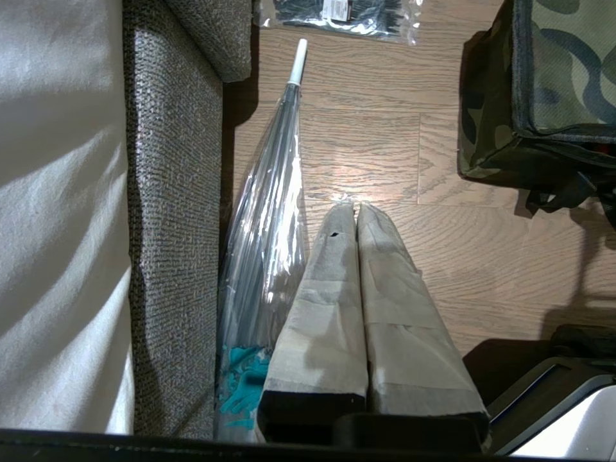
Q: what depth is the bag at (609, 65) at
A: 40.6 centimeters
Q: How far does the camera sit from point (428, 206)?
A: 59.1 centimeters
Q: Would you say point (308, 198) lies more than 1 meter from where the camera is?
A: no
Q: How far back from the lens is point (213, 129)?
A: 45.0 centimeters
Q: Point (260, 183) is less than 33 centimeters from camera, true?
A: no
